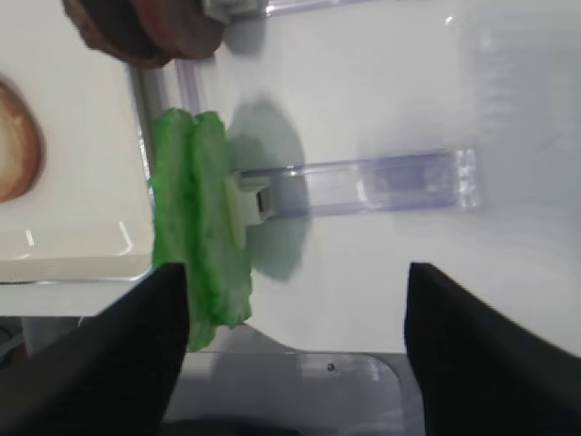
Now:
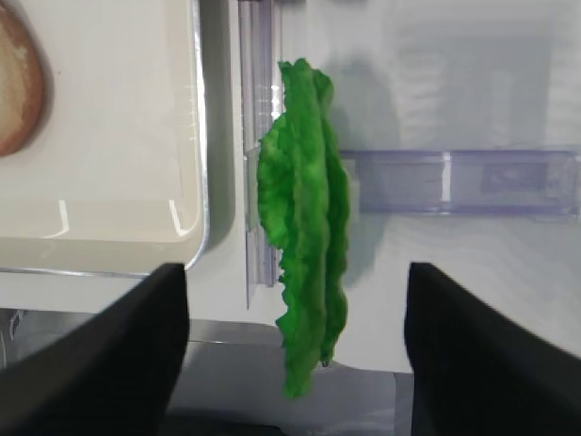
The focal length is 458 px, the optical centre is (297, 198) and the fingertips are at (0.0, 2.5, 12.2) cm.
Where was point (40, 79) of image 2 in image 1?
[35, 138]
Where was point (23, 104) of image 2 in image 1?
[21, 158]
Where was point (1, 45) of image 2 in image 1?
[2, 117]
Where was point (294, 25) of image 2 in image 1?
[211, 79]
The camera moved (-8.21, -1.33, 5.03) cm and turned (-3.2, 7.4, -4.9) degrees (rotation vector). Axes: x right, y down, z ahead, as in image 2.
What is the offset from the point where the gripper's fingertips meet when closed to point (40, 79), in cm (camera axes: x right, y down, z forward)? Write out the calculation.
Match in image 1: (35, 138)
Lens distortion: small
Corrected for the turn = (35, 138) rotated by (3.2, -7.4, 4.9) degrees = (-46, 78)
Parallax in x = -46 − 40 = -86 px
Pixels from centre = -46 − 297 = -343 px
Depth = (focal length × move right − pixels from centre × move ahead) ÷ parallax = (458 × (-8.21) − (-343) × 5.03) ÷ (-86) = (-3760.18 − (-1725.29)) ÷ (-86) = -2034.89 ÷ (-86) = 23.7 cm
Right of the camera = (x − centre x) × depth ÷ focal length = (40 − 297) × 23.7 ÷ 458 = -13.3 cm
Down from the camera = (y − centre y) × depth ÷ focal length = (79 − 198) × 23.7 ÷ 458 = -6.2 cm
Offset = (right, down, depth) − fingertips = (-13.3, -6.2, 23.7) − (0.0, 2.5, 12.2) = (-13.3, -8.7, 11.5) cm
Between the fingers? no
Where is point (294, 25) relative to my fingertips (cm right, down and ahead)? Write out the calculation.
Match in image 1: (211, 79)
Lens distortion: small
Corrected for the turn = (211, 79) rotated by (3.2, -7.4, 4.9) degrees = (158, 37)
Parallax in x = 158 − 294 = -136 px
Pixels from centre = 158 − 297 = -139 px
Depth = (focal length × move right − pixels from centre × move ahead) ÷ parallax = (458 × (-8.21) − (-139) × 5.03) ÷ (-136) = (-3760.18 − (-699.17)) ÷ (-136) = -3061.01 ÷ (-136) = 22.5 cm
Right of the camera = (x − centre x) × depth ÷ focal length = (294 − 297) × 22.5 ÷ 458 = -0.1 cm
Down from the camera = (y − centre y) × depth ÷ focal length = (25 − 198) × 22.5 ÷ 458 = -8.5 cm
Offset = (right, down, depth) − fingertips = (-0.1, -8.5, 22.5) − (0.0, 2.5, 12.2) = (-0.1, -11.0, 10.3) cm
Between the fingers? no
